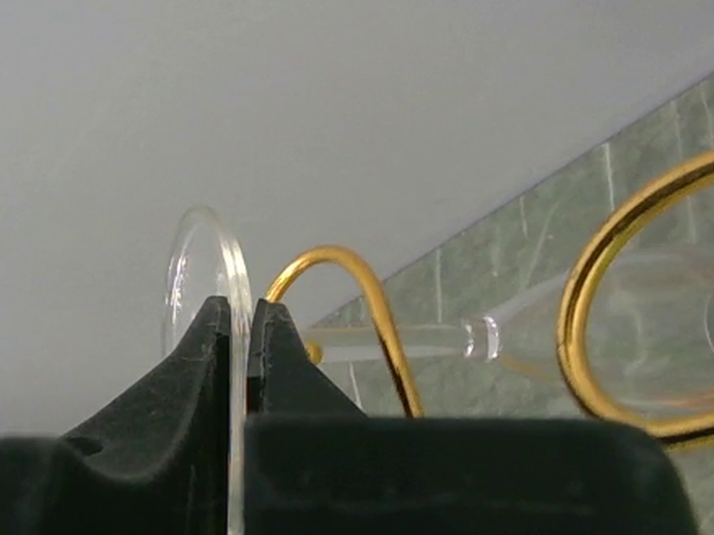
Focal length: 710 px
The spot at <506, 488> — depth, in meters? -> 0.034
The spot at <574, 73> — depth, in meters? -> 0.408
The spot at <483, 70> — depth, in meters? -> 0.387
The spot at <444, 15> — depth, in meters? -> 0.341
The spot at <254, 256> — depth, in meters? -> 0.524
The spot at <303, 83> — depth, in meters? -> 0.360
